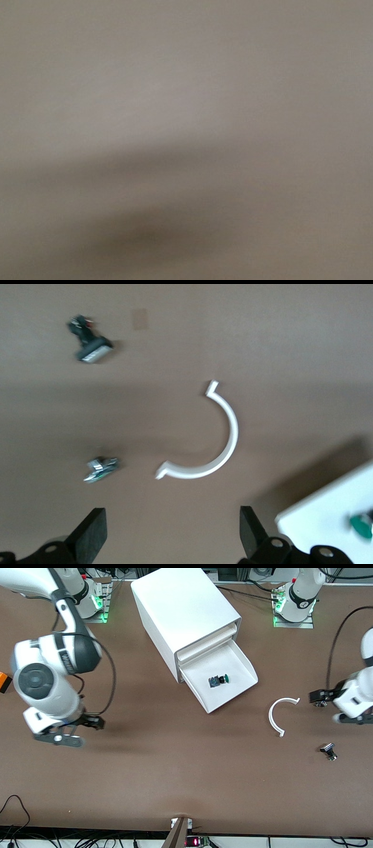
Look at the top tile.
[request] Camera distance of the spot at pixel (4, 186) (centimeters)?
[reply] 37.9 centimeters
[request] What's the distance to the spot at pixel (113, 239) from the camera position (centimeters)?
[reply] 39.5 centimeters
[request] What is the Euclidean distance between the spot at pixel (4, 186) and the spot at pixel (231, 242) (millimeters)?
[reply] 251 millimeters
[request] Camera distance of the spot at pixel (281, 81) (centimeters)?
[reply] 41.5 centimeters
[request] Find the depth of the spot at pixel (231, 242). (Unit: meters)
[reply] 0.412 meters
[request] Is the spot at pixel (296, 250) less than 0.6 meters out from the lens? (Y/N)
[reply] Y
